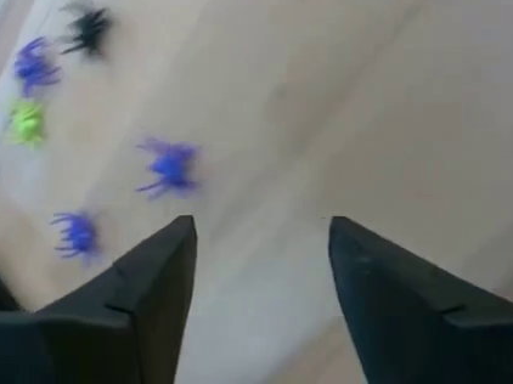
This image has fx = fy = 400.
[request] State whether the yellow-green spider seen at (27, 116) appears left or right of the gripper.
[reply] Left
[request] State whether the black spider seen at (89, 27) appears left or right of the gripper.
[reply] Left
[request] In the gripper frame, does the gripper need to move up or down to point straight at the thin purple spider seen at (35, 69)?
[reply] Up
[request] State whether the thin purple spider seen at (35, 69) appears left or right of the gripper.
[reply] Left
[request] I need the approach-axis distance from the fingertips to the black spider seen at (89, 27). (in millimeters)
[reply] 101 mm
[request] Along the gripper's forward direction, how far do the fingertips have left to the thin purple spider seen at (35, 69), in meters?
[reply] 0.115 m
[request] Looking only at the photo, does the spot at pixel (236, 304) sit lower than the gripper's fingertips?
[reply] Yes
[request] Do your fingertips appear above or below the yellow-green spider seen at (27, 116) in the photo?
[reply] Below
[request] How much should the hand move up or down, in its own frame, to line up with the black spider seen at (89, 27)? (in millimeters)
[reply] 55 mm up
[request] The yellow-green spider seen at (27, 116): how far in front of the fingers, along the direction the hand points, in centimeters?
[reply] 11.4 cm
